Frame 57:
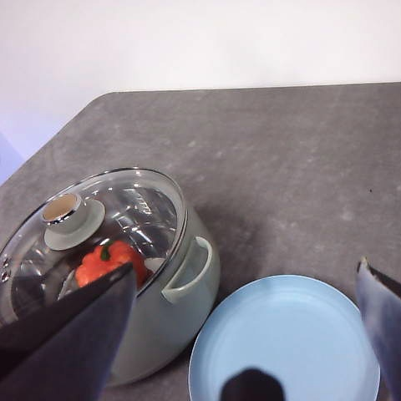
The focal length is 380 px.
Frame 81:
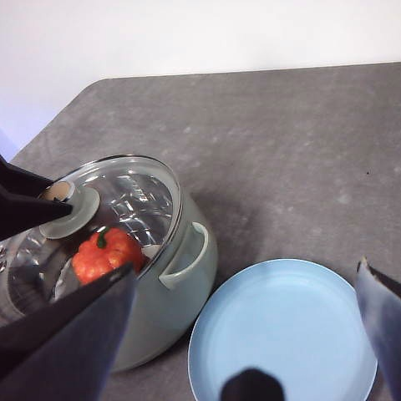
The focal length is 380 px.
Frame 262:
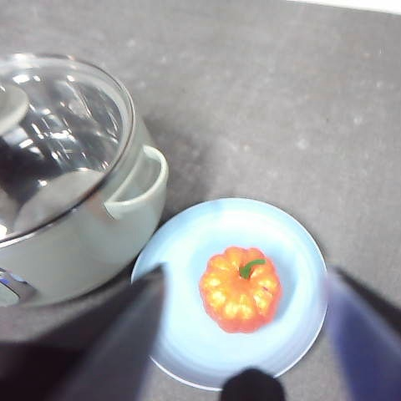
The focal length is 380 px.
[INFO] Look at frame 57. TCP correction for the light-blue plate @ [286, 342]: 5cm right / 23cm down
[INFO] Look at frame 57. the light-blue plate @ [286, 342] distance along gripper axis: 22cm
